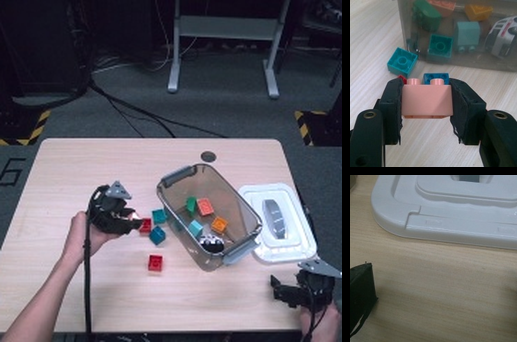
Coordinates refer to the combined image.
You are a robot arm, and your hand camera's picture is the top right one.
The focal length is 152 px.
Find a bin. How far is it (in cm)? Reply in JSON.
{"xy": [474, 58], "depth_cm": 20.5}
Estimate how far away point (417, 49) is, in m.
0.206
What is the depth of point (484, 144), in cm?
7.2
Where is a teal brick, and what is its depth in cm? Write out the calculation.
Location: (402, 62)
Edge pixels: (396, 73), (406, 51)
Size in the image = √((406 − 396)² + (73 − 51)²) = 24 px
Actual size ≈ 3.5 cm
Distance from the camera = focal length × actual size ÷ size in the image = 152 × 3.5 ÷ 24 = 22.2 cm
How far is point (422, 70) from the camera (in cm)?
22.6
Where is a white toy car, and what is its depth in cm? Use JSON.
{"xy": [505, 29], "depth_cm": 14.4}
